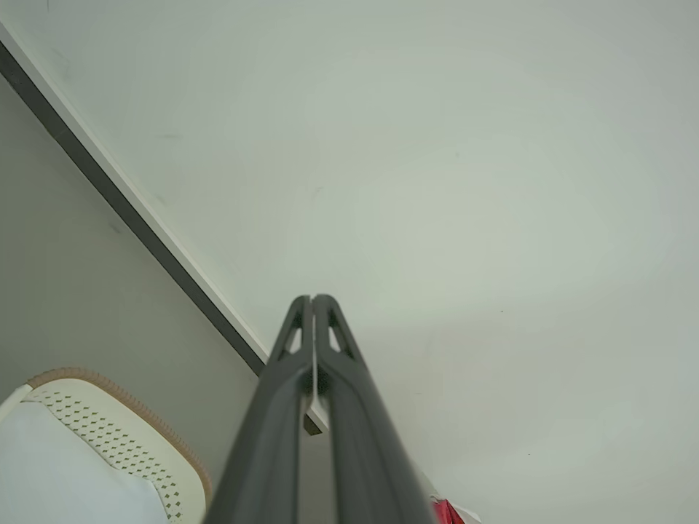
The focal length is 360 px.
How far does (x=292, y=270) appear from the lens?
28.56 inches

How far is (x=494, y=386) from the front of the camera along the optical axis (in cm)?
89.0

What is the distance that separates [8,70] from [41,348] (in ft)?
1.54

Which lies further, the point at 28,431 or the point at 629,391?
the point at 629,391

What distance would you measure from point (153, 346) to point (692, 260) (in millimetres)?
1024

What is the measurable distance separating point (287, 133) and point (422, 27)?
0.810ft

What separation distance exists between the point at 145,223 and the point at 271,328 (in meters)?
0.35

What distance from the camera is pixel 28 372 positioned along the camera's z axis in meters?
0.41

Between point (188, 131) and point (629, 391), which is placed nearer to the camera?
point (188, 131)

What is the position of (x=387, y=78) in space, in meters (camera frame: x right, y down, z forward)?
(0.057, -0.278, 0.557)

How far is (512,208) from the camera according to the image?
2.180ft

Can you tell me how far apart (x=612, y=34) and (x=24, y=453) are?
91.9 centimetres

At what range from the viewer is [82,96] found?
1.805 ft

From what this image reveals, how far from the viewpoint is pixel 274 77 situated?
0.55 meters

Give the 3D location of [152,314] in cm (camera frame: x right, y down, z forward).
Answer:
(-38.1, 10.2, 64.4)

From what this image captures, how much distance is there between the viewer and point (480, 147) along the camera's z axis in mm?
611

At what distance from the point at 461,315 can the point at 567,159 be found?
34.4 centimetres

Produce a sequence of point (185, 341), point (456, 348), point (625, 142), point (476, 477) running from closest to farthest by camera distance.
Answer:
point (625, 142) < point (185, 341) < point (456, 348) < point (476, 477)

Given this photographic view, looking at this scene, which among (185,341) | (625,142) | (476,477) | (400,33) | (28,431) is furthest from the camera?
(476,477)

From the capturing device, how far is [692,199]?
2.147ft

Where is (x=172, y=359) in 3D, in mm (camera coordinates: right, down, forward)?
(-344, 191, 650)

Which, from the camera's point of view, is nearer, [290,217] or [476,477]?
[290,217]

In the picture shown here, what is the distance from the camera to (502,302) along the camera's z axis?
766 mm
